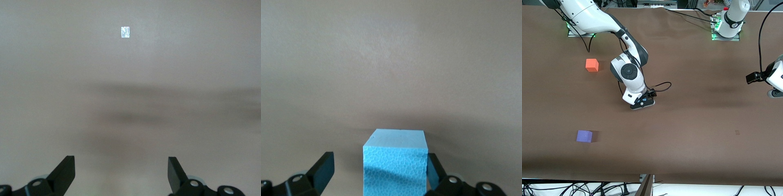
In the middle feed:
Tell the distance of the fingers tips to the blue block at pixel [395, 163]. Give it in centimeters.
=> roughly 2.6 centimeters
